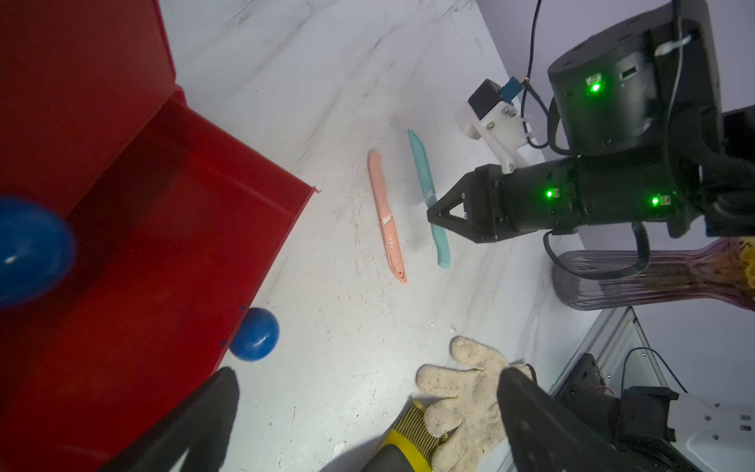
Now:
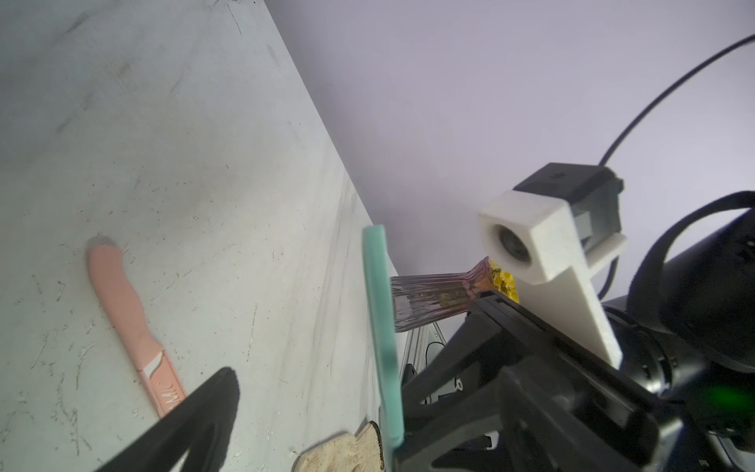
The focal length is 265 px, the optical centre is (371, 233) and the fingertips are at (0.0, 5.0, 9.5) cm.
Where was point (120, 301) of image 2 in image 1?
[378, 181]
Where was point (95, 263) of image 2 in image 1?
[370, 161]
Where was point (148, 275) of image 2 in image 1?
[390, 174]
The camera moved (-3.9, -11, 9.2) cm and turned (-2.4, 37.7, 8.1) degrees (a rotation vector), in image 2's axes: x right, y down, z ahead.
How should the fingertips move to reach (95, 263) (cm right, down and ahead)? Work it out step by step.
In image 1: (370, 161)
Lens distortion: small, but non-square pixels can throw off triangulation
Depth by eye ~ 18.3 cm
Right of the camera = (x - centre x) * depth / focal length = (95 - 371) * 18.3 / 265 = -19.1 cm
Down from the camera = (y - centre y) * depth / focal length = (263 - 233) * 18.3 / 265 = 2.1 cm
Offset = (right, down, depth) - fingertips = (-19.1, 2.1, 18.3) - (0.0, 5.0, 9.5) = (-19.1, -2.9, 8.8) cm
Would the fingertips close on that exact spot? no
